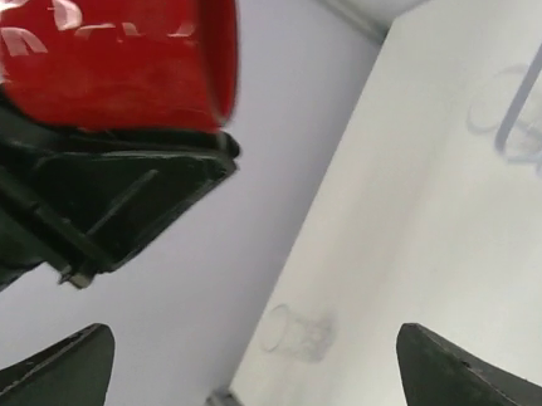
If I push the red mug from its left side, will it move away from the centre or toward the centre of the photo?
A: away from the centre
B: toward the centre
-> B
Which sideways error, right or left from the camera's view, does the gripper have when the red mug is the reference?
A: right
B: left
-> A
